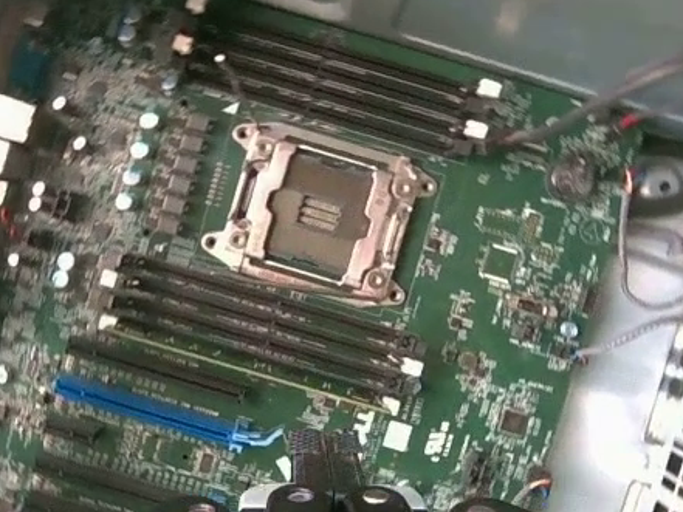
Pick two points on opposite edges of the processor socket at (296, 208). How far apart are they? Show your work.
Actual size ≈ 8.4 cm
Opposite edges: (235, 192), (403, 238)
Apparent size = √((403 - 235)² + (238 - 192)²) = 174 px
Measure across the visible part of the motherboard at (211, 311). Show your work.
Actual size ≈ 28.1 cm
Opposite edges: (5, 263), (566, 394)
Apparent size = √((566 - 5)² + (394 - 263)²) = 576 px
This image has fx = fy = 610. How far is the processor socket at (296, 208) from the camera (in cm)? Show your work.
Distance = focal length × actual size / apparent size = 610 × 8.4 / 174 = 29.4 cm
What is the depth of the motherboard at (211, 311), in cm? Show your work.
Distance = focal length × actual size / apparent size = 610 × 28.1 / 576 = 29.8 cm
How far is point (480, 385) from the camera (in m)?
0.301
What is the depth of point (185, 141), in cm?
29.5
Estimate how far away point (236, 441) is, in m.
0.290
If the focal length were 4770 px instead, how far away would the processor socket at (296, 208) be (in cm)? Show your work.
Distance = focal length × actual size / apparent size = 4770 × 8.4 / 174 = 230.3 cm
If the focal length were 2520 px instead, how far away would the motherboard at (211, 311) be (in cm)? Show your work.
Distance = focal length × actual size / apparent size = 2520 × 28.1 / 576 = 122.9 cm
